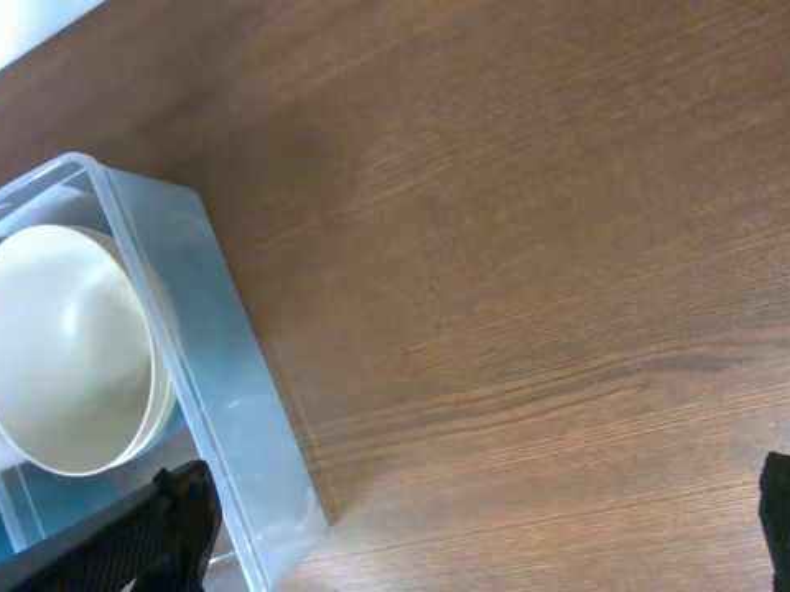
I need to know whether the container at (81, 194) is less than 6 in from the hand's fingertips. no
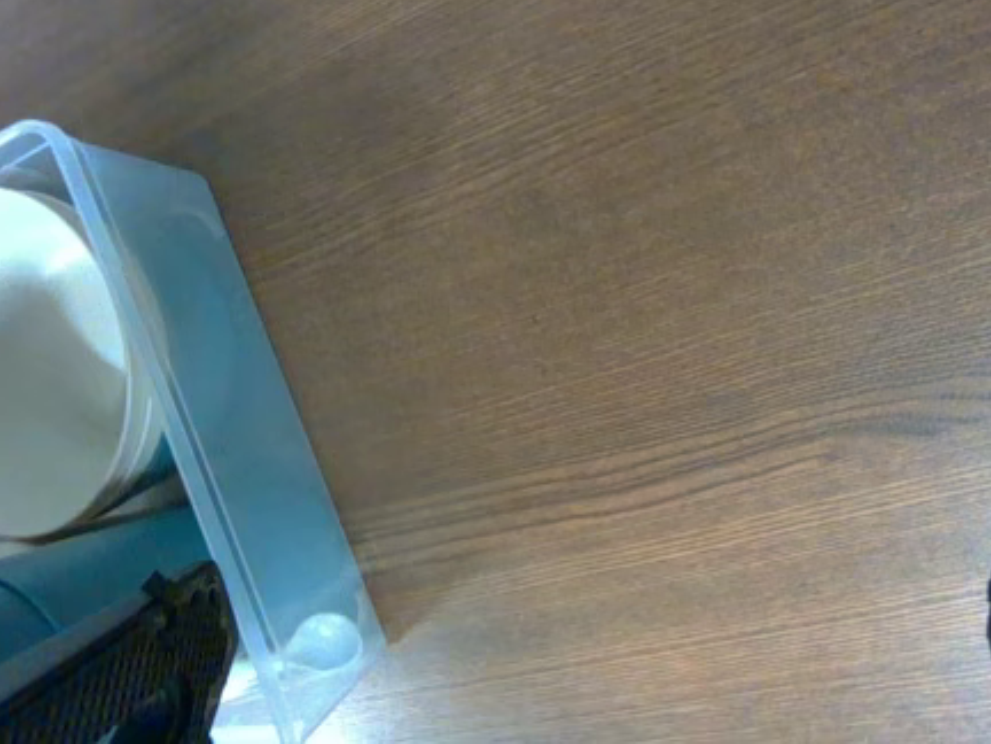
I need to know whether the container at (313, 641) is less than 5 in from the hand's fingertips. no
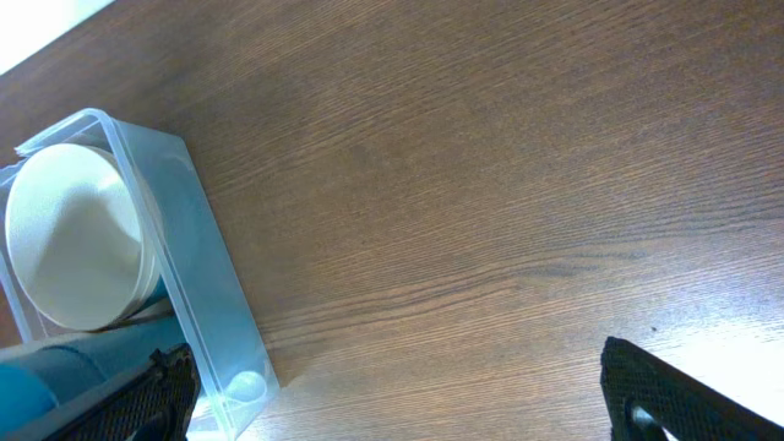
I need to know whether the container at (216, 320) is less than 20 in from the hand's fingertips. yes
